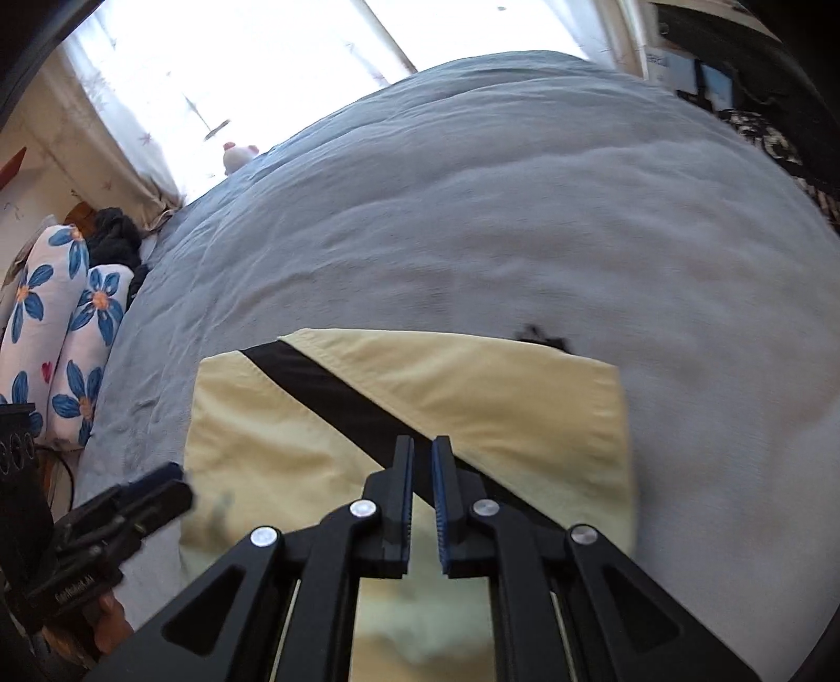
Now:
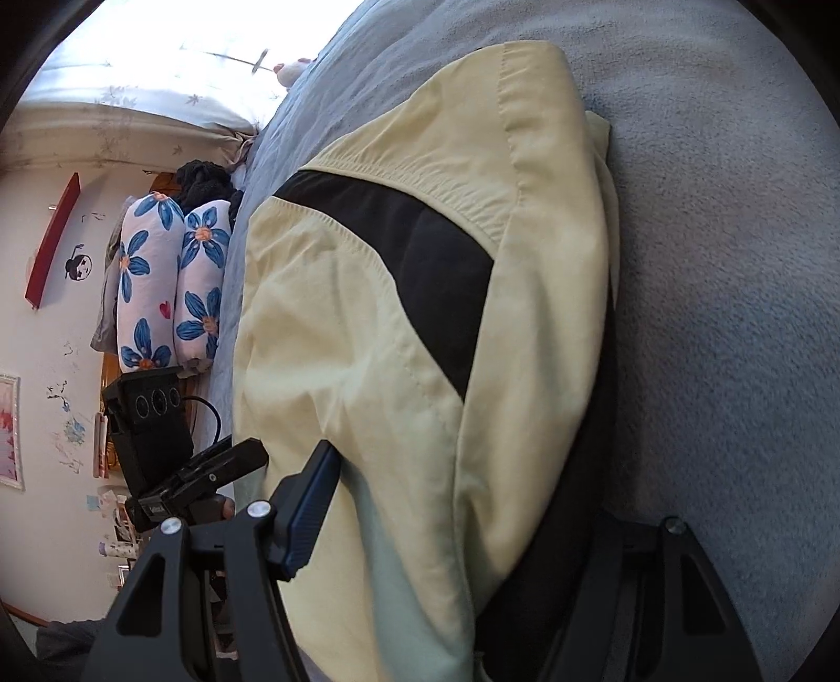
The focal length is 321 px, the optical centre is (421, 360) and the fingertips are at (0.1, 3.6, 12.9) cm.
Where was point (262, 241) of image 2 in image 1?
[225, 406]
